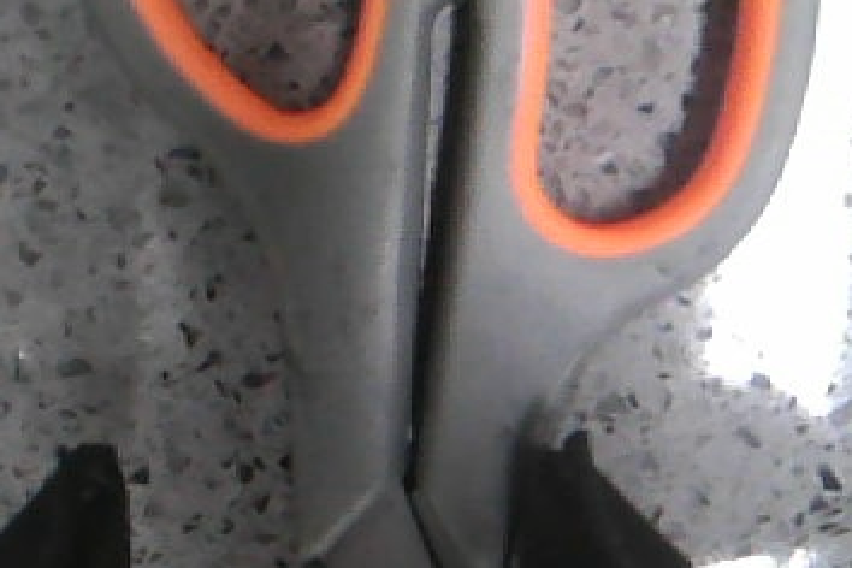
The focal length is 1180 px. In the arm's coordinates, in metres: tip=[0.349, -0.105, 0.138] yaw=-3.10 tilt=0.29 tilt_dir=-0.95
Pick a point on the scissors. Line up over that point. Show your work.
Scissors: at (357, 246)
Where the gripper would land: (340, 491)
Error right in the picture ≈ 0.000 m
Error up in the picture ≈ 0.026 m
Picture right, in the arm's axes = (cos(yaw), sin(yaw)) = (cos(-3.10), sin(-3.10)) = (-0.999, -0.042)
Picture up, in the arm's axes = (-sin(yaw), cos(yaw)) = (0.042, -0.999)
Move = error right * picture right + error up * picture up = 0.000 * (-0.999, -0.042) + 0.026 * (0.042, -0.999) = (0.001, -0.026) m
Target = tip + move = (0.349, -0.105) + (0.001, -0.026) = (0.350, -0.131) m
Distance to move = sqrt(0.001^2 + (-0.026)^2) = 0.026 m
Lined up before the move (within 0.02 m)? 0.026 >= 0.02, so no
